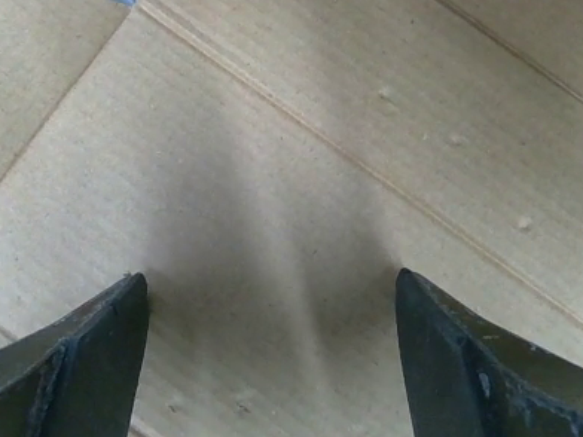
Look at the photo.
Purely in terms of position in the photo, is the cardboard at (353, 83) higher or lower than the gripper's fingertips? higher
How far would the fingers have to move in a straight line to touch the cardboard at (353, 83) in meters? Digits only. 0.060
